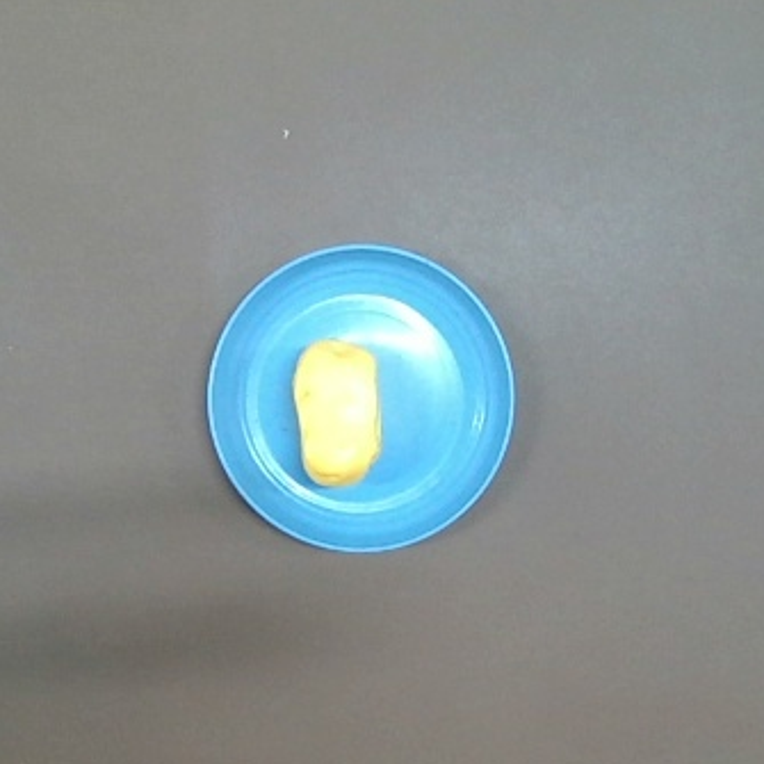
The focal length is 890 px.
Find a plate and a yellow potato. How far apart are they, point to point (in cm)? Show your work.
Plate: pixel (388, 302), depth ~ 57.7 cm
Yellow potato: pixel (338, 411), depth ~ 54.1 cm
Offset in the image plane ~ 8.1 cm
Depth offset = 57.7 - 54.1 = 3.6 cm
Straight-line distance = sqrt(offset in the image plane**2 + depth offset**2) = sqrt(8.1**2 + 3.6**2) = 8.9 cm
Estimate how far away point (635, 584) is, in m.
0.61
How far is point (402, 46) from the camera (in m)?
0.56
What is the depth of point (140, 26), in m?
0.56
